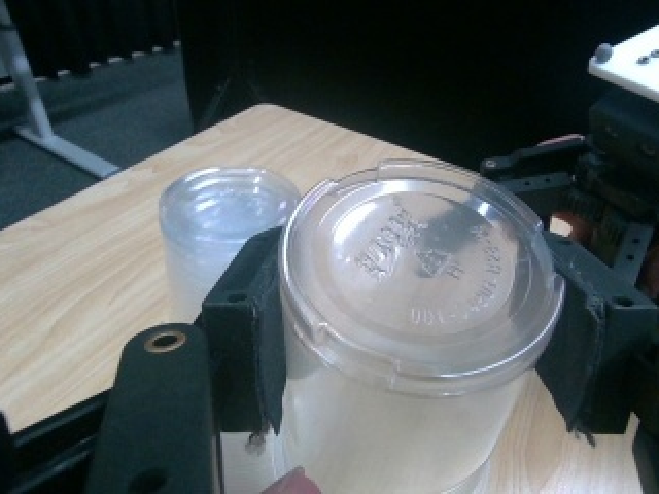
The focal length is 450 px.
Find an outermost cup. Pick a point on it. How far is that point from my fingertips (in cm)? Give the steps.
Where the fingertips would meet: pixel (404, 277), depth ≈ 11.4 cm
Outermost cup: pixel (423, 285), depth ≈ 8.6 cm
Forward = object depth - fingertip depth = 8.6 - 11.4 = -2.8 cm
Right of the fingertips ≈ 0.1 cm
Down from the fingertips ≈ 0.0 cm
Straight-line distance = √(forward² + right² + down²) = √((-2.8)² + 0.1² + 0.0²) = 2.8 cm
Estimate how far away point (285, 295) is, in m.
0.08
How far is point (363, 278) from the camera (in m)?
0.09
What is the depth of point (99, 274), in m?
0.37
